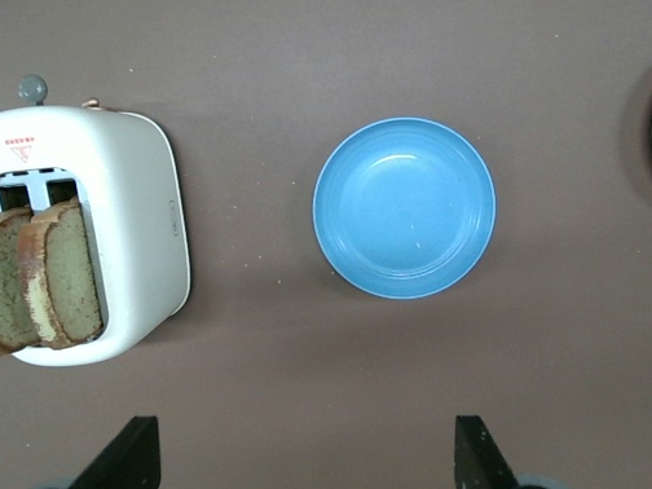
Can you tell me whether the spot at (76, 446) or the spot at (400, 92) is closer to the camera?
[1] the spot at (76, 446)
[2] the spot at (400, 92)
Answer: 2
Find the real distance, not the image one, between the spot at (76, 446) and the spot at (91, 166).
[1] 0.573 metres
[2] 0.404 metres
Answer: 2
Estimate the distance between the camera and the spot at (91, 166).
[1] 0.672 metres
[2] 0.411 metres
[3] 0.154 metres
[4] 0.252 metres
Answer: 2
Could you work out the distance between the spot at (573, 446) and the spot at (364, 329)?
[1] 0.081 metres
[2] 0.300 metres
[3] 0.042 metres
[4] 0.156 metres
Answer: 2
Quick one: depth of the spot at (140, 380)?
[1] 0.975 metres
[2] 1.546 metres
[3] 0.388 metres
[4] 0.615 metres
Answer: 4
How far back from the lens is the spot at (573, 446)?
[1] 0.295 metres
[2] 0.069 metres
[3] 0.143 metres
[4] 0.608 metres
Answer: 4
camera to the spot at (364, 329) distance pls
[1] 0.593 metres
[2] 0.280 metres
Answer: 1
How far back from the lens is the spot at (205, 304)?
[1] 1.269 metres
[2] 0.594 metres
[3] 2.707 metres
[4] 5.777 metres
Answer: 2
